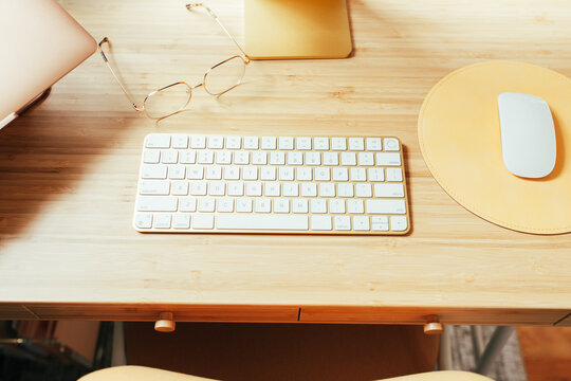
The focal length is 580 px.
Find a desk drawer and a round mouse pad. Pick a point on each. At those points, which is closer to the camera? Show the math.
Desk drawer: pixel (158, 308), depth ≈ 56.8 cm
Round mouse pad: pixel (480, 146), depth ≈ 63.1 cm
Compare the depths: 56.8 < 63.1
Closer: desk drawer
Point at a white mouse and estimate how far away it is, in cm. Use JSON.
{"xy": [527, 134], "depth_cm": 62.0}
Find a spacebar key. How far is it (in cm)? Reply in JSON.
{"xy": [260, 221], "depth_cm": 58.7}
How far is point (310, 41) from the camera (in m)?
0.682
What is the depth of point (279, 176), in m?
0.608
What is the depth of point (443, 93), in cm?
66.1
